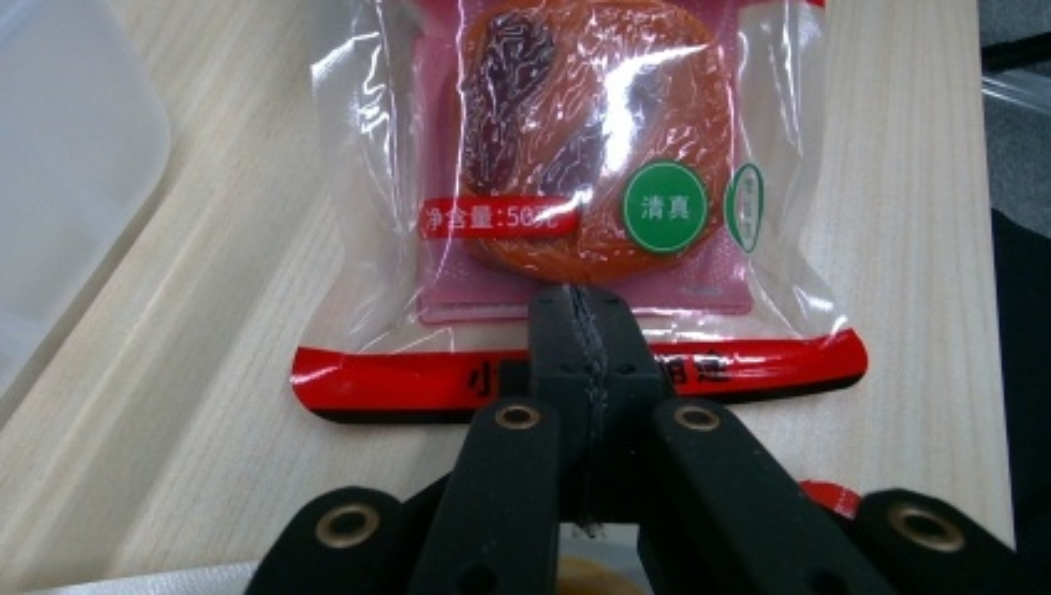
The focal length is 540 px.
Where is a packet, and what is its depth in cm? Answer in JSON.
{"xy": [571, 142], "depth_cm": 8.7}
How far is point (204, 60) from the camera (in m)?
0.134
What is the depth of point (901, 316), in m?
0.124
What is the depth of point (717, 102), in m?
0.088
